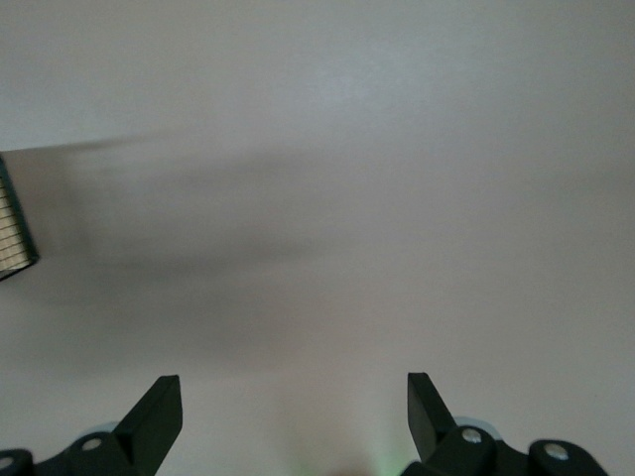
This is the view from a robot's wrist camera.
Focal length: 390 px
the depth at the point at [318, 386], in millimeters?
633 millimeters
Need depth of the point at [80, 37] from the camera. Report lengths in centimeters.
47.2 centimeters
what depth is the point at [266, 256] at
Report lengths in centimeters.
56.3 centimeters
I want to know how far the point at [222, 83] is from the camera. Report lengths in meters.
0.493 meters
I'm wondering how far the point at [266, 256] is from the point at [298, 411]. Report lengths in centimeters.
28.2 centimeters
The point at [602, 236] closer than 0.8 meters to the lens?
yes
